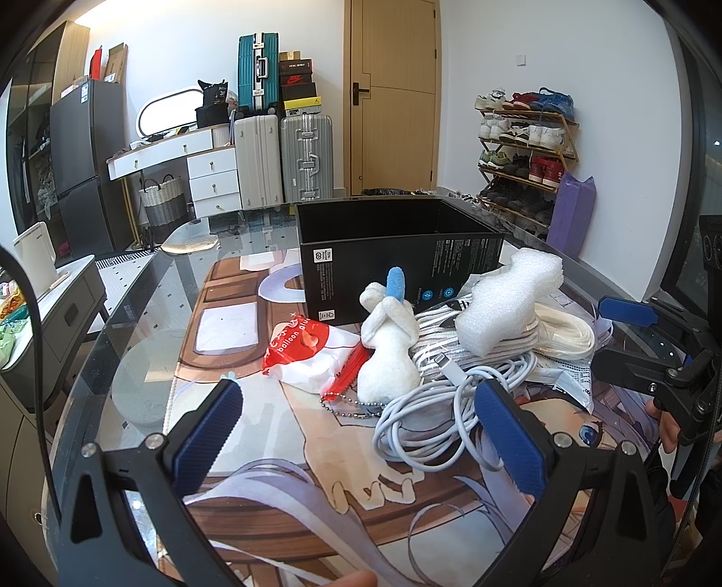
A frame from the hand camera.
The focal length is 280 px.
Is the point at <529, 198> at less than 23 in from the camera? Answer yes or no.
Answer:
No.
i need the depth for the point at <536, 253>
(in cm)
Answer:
Looks like 16.7 cm.
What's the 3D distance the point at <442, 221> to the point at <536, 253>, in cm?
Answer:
approx 15.9 cm
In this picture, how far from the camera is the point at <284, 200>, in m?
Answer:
I'd say 1.805 m.
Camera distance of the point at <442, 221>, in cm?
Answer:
About 31.1 cm from the camera.
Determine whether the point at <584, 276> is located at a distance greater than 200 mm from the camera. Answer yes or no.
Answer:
Yes.
